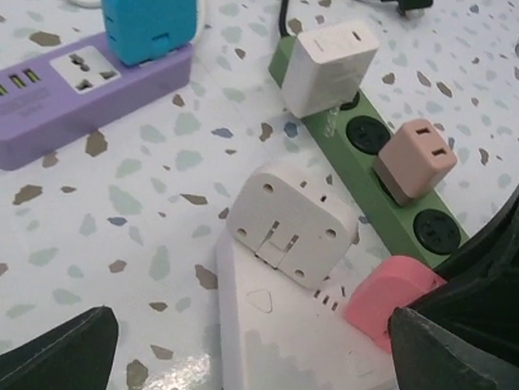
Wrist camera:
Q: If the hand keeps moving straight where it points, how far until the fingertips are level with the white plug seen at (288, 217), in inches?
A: Still 3.8 inches.
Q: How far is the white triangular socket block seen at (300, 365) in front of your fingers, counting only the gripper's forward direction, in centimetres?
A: Looks like 4.0 centimetres.
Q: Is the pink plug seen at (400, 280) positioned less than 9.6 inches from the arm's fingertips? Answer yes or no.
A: yes
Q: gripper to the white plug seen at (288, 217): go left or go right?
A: Right, judging by the image.
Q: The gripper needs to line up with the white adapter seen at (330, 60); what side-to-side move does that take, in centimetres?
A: Close to 4.3 centimetres right.
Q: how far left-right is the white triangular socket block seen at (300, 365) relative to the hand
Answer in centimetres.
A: Roughly 2.0 centimetres right for the white triangular socket block seen at (300, 365).
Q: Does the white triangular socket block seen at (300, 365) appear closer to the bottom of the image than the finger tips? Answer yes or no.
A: Yes.
